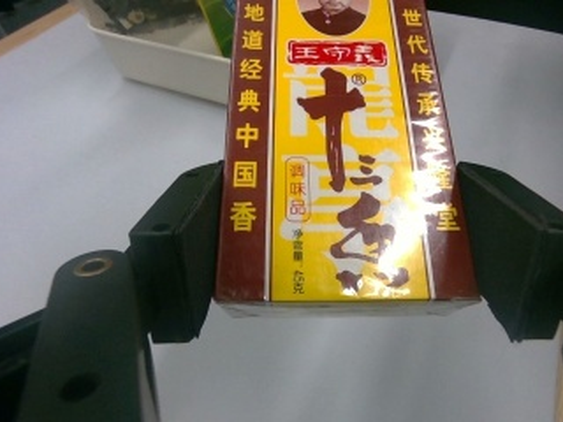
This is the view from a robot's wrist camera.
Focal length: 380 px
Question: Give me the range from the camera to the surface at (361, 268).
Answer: 0.08 meters

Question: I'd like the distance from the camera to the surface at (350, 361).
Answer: 0.18 meters

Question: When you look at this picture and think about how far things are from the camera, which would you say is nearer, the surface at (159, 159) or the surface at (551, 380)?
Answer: The surface at (551, 380)

